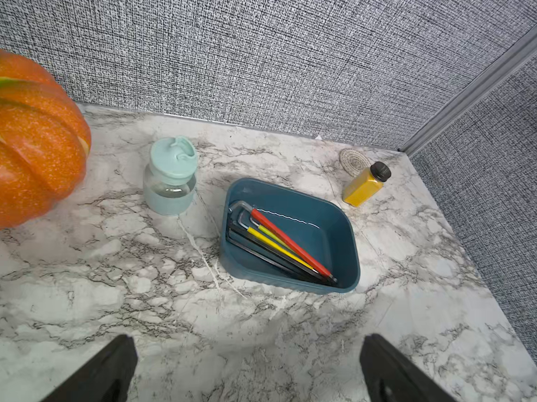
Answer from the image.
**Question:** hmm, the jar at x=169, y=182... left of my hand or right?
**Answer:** Left

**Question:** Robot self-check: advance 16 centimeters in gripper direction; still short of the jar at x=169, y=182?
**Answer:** Yes

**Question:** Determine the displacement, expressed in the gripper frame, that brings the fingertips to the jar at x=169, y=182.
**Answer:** Left 10.2 centimeters, then down 2.9 centimeters, then forward 24.8 centimeters

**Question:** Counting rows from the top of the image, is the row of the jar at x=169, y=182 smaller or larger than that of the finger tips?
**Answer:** Smaller

